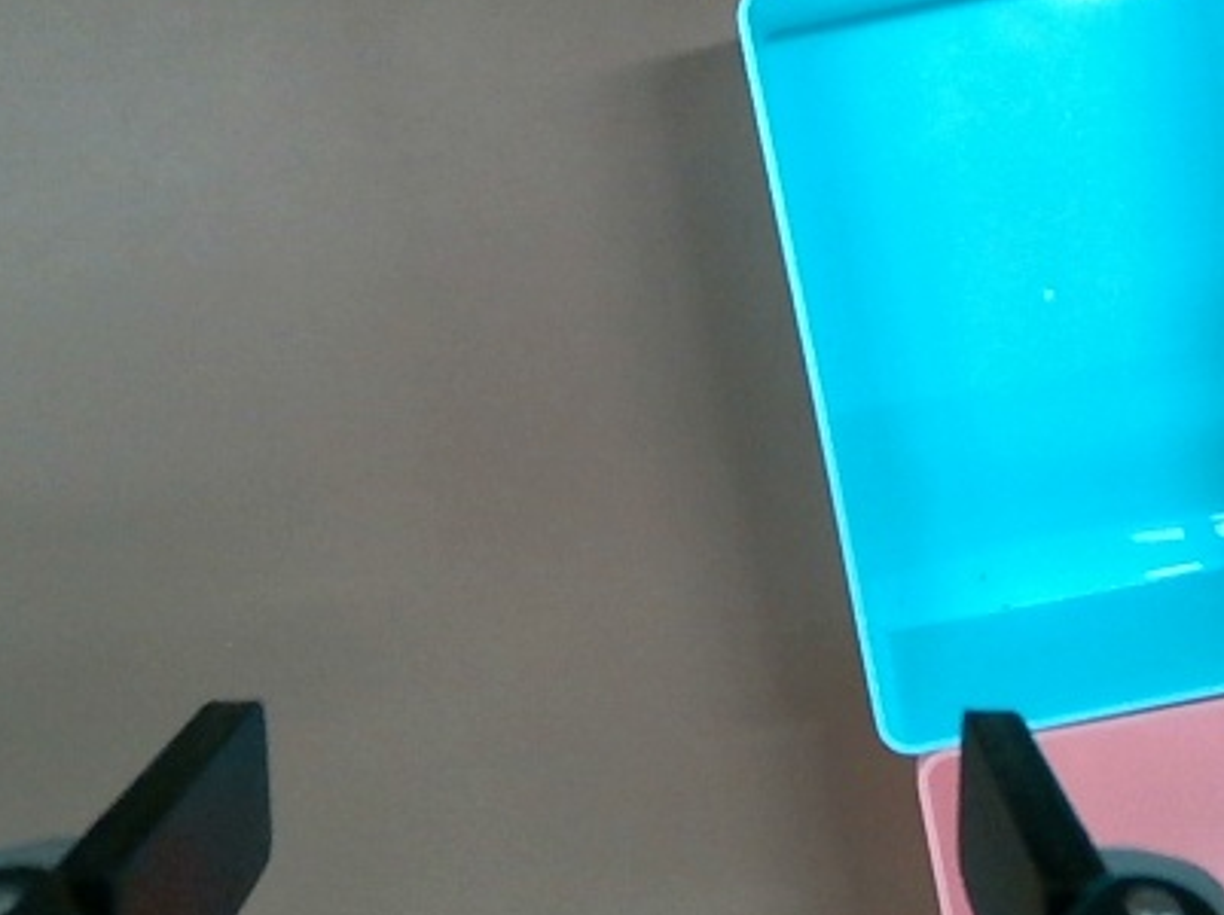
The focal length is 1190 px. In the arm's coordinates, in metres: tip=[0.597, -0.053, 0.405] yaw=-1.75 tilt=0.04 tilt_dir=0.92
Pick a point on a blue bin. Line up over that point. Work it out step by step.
Blue bin: pixel (1085, 163)
Spot straight below the gripper: (702, 351)
Gap right in the picture ≈ 0.178 m
Gap up in the picture ≈ 0.086 m
Picture right, in the arm's axes = (cos(yaw), sin(yaw)) = (cos(-1.75), sin(-1.75)) = (-0.178, -0.984)
Picture up, in the arm's axes = (-sin(yaw), cos(yaw)) = (0.984, -0.178)
Move = gap right · picture right + gap up · picture up = 0.178 · (-0.178, -0.984) + 0.086 · (0.984, -0.178) = (0.053, -0.190) m
New position = tip + move = (0.597, -0.053) + (0.053, -0.190) = (0.650, -0.243) m
Length of the move = √(0.053² + (-0.190)²) = 0.197 m
Lined up before the move (within 0.02 m)? 0.197 ≥ 0.02, so no
